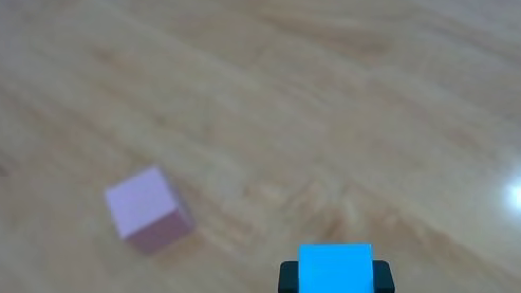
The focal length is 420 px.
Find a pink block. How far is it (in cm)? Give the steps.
Position in the image: (150, 215)
Edge pixels: (130, 178), (165, 245)
Size in the image = √((165 − 130)² + (245 − 178)²) = 76 px
Real size ≈ 4.0 cm
Depth = focal length × real size / size in the image = 420 × 4.0 / 76 = 22.1 cm
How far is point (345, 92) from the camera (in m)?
0.27
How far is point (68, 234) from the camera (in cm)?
23.3
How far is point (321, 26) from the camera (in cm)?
30.1
